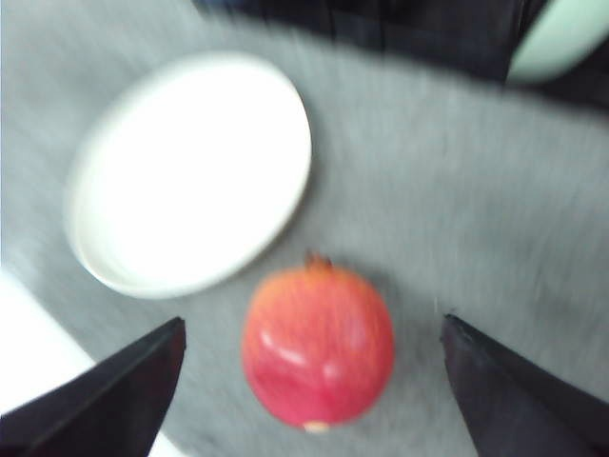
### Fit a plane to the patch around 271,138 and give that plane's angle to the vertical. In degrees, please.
88

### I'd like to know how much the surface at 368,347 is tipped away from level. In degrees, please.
55

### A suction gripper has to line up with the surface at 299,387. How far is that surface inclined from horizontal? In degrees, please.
32

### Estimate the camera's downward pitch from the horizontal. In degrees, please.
59

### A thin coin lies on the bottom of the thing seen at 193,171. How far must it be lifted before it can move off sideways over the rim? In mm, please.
20

